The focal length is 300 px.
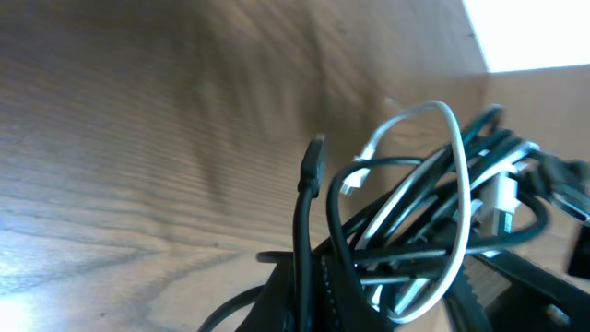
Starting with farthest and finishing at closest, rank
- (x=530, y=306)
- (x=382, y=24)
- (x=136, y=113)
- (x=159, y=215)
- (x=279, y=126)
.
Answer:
(x=382, y=24), (x=279, y=126), (x=159, y=215), (x=136, y=113), (x=530, y=306)

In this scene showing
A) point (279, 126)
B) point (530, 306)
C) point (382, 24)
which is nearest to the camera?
point (530, 306)

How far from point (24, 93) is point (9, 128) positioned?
1.9 centimetres

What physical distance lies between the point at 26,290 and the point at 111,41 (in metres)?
0.147

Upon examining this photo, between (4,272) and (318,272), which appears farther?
(4,272)

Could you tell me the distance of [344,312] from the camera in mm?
61

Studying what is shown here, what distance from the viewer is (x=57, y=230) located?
0.553ft

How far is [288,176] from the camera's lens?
0.300 m

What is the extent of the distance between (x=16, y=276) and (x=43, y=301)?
0.022 meters

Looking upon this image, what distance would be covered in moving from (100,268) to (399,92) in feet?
1.380

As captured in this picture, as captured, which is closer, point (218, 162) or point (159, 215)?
point (159, 215)

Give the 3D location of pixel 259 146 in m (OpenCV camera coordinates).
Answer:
(-0.034, -0.019, 0.268)

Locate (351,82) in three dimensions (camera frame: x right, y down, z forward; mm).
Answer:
(64, -101, 356)

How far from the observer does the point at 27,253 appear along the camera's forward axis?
160mm

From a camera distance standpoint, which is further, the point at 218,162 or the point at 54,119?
the point at 218,162

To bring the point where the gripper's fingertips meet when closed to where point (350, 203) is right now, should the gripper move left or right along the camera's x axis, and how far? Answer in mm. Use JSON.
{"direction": "right", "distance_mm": 70}

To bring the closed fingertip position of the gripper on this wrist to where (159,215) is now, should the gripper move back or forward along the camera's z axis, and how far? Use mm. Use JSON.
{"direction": "forward", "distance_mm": 115}

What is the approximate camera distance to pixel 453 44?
0.588 metres

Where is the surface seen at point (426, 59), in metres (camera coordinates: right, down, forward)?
(0.217, -0.183, 0.503)

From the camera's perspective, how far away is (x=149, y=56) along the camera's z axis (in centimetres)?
19.0

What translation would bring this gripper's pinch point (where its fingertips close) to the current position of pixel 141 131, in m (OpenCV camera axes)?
(-0.101, -0.057, 0.098)

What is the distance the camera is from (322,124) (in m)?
0.327

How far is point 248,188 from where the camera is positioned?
26.5 cm

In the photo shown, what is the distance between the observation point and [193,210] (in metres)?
0.229

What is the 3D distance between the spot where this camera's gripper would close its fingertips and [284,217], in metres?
0.211

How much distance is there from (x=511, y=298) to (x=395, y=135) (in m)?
0.325

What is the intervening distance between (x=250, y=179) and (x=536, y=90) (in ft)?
2.695
